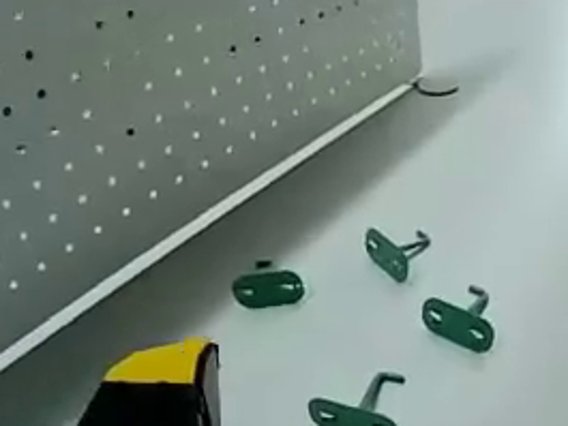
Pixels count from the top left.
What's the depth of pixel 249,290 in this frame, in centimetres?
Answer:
29 centimetres
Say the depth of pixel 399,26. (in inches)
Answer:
19 inches
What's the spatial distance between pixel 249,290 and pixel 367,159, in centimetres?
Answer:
19 centimetres
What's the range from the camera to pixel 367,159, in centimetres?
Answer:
41 centimetres
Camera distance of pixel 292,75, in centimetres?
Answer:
39 centimetres
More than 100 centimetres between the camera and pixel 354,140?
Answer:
No
